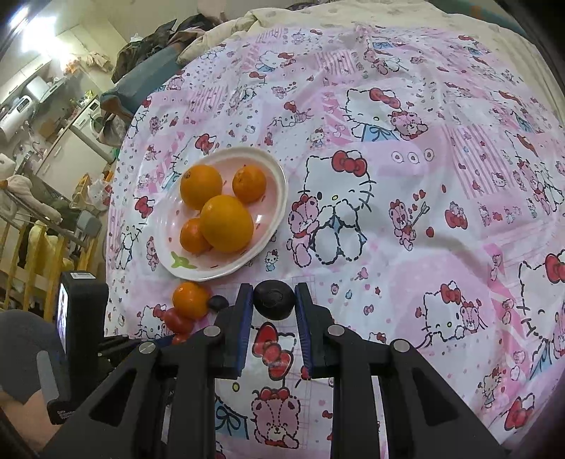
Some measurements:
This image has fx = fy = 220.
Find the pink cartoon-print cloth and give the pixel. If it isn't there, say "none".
(x=406, y=219)

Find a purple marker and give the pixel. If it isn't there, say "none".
none

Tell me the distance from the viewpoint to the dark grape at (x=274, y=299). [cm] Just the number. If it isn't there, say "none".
11.2

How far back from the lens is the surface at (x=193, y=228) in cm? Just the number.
24.6

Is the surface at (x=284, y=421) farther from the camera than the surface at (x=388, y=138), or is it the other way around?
surface at (x=388, y=138)

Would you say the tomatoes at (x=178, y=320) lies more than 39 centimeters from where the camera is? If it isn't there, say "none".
nope

